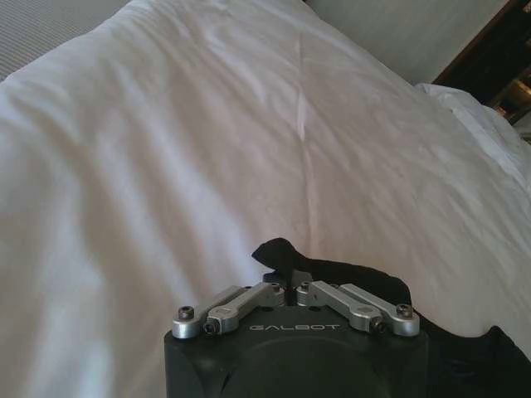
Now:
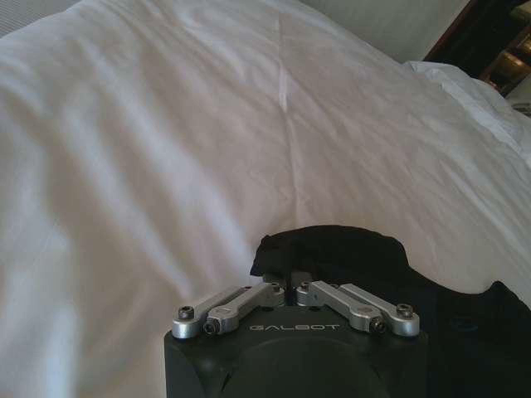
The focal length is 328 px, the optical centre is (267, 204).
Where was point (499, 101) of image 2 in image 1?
[507, 131]
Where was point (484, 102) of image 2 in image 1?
[493, 131]
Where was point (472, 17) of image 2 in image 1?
[487, 42]
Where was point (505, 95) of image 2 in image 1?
[513, 123]
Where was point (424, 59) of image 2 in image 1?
[436, 80]
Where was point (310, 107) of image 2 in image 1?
[326, 136]
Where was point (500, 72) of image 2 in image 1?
[511, 100]
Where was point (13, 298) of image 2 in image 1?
[52, 335]
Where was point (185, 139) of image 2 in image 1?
[208, 171]
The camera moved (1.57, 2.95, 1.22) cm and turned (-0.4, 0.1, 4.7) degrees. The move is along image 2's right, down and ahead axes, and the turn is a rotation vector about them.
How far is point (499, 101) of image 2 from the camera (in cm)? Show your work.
Same point in image 1: (507, 131)
Lens distortion: small
Without the rotation = (507, 131) rotated by (0.4, -0.1, -4.7) degrees = (500, 109)
Parallax in y = 109 - 101 = 8 px, too small to triangulate
Estimated depth ~ 135.7 cm
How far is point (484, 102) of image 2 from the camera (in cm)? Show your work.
Same point in image 1: (493, 131)
Lens distortion: small
Without the rotation = (493, 131) rotated by (0.4, -0.1, -4.7) degrees = (486, 110)
Parallax in y = 110 - 102 = 8 px, too small to triangulate
Estimated depth ~ 120.0 cm
